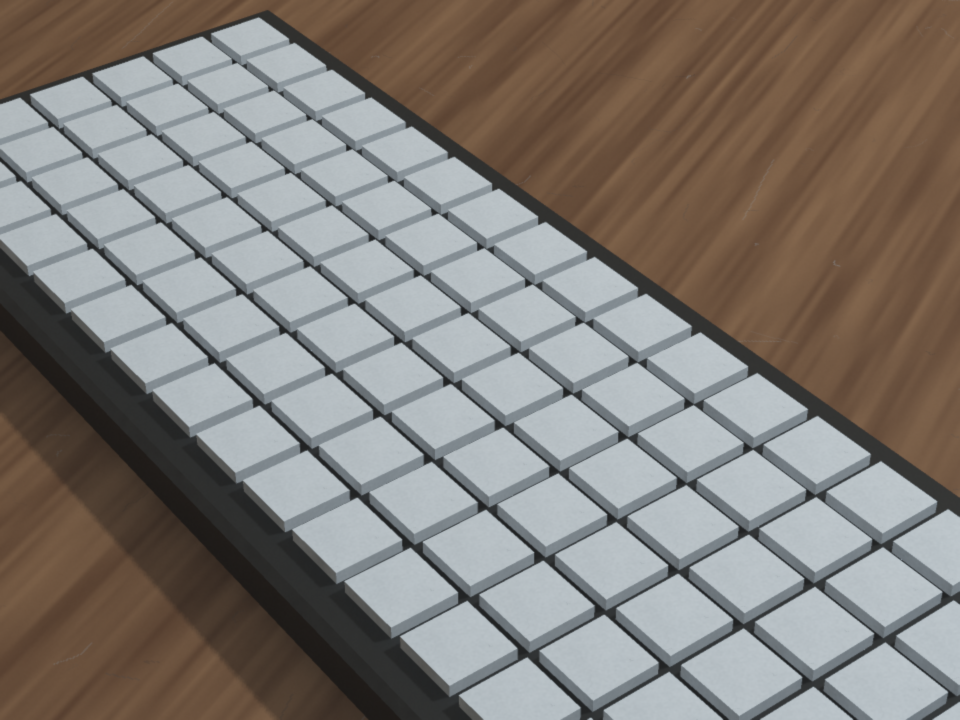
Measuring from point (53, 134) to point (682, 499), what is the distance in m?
0.211

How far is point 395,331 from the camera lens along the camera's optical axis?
1.540 ft

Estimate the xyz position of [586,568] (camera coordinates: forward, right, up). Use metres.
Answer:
(0.403, 0.021, -0.041)

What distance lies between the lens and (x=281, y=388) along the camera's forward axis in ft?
1.477

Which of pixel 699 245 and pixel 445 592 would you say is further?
pixel 699 245

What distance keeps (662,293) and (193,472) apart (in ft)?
0.403

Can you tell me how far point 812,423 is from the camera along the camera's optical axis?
43.9 cm

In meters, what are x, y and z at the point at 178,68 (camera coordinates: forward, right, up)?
(0.562, -0.084, 0.081)

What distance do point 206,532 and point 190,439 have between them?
0.078ft

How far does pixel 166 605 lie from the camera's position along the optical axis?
0.419 meters

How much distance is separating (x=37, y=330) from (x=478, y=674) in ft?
0.497

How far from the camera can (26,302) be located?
18.89 inches

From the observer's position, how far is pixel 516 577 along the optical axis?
40.1 centimetres

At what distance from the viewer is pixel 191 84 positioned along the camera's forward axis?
55.6cm

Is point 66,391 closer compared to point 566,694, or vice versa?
point 566,694

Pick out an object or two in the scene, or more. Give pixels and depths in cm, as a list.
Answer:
- keyboard (452, 411): 44.3 cm

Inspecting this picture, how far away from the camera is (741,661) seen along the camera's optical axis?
38.3 cm

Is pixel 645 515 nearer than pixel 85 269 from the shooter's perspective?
Yes
